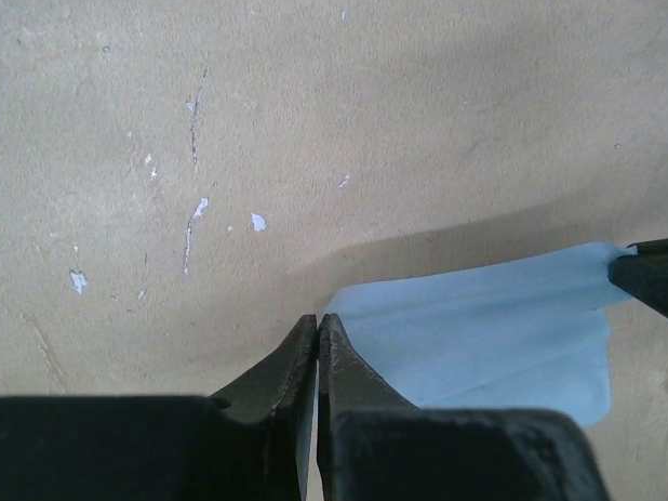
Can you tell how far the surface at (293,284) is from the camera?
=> 6.7 inches
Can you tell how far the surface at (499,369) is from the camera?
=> 7.4 inches
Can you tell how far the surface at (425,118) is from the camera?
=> 6.4 inches
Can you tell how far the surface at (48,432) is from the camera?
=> 1.2 inches
